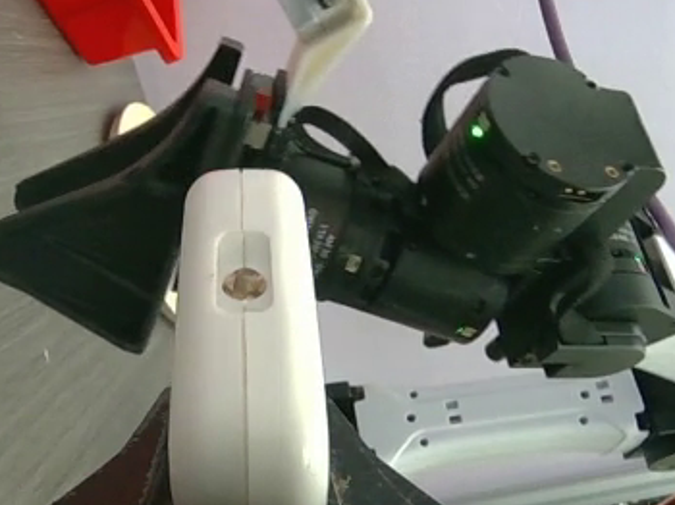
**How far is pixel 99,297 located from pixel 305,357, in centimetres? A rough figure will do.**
21 centimetres

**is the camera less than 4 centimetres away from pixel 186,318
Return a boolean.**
false

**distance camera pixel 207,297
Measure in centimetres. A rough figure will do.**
The camera is 9 centimetres from pixel 207,297.

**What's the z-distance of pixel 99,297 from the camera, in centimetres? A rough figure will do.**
Roughly 27 centimetres.

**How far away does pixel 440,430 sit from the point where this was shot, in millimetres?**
The camera is 505 millimetres from pixel 440,430.

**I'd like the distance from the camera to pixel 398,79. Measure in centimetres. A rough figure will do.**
78 centimetres from the camera.

